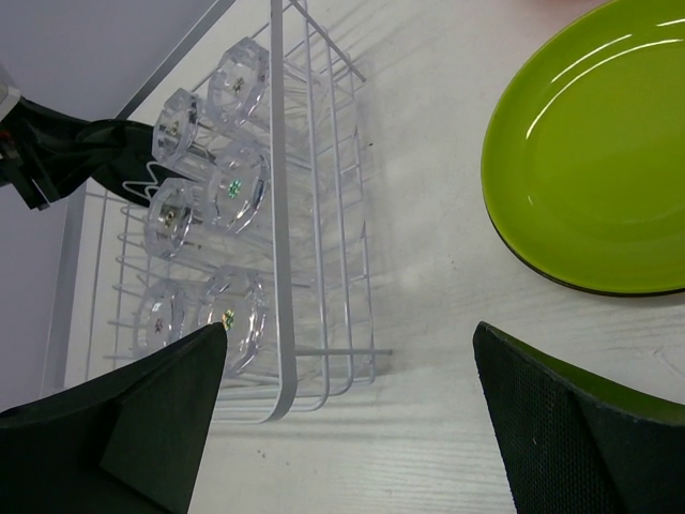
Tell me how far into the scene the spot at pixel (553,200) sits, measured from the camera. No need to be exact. about 0.23 m
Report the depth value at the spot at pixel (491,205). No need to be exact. about 0.24 m
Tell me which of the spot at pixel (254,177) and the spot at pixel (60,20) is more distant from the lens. the spot at pixel (60,20)
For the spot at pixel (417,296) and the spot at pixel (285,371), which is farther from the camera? the spot at pixel (417,296)
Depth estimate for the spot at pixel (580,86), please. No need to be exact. about 0.23 m
